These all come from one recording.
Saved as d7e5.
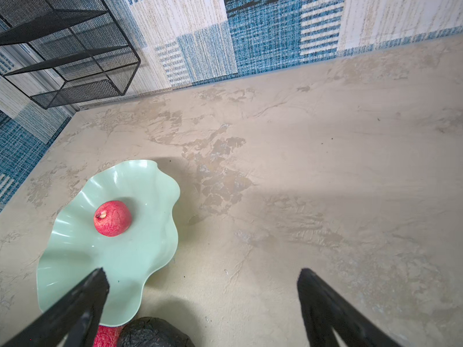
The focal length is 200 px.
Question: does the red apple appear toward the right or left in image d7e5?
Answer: left

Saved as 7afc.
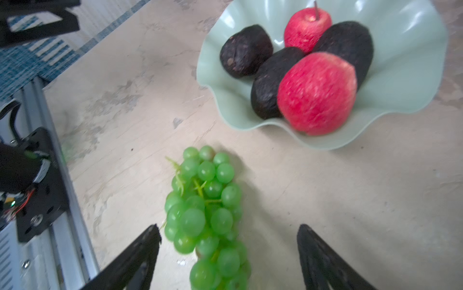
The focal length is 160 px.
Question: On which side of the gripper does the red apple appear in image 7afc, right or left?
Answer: right

